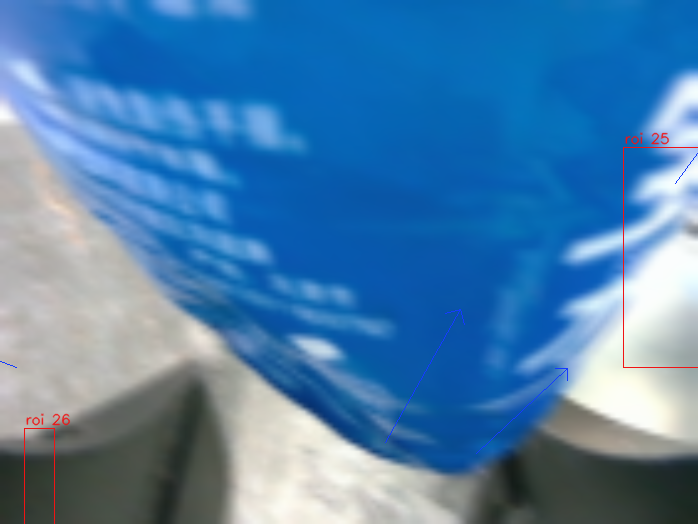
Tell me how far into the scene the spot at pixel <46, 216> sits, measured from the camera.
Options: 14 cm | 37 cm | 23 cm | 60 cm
60 cm
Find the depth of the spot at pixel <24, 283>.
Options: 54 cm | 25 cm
54 cm
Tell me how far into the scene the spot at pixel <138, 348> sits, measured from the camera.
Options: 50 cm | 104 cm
50 cm
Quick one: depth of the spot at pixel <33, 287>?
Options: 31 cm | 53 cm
53 cm
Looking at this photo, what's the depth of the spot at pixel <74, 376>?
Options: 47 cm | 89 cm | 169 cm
47 cm
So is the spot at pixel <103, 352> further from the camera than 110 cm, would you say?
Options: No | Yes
No
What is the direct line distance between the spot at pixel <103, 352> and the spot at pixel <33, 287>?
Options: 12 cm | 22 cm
12 cm
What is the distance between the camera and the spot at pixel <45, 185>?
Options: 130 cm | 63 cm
63 cm
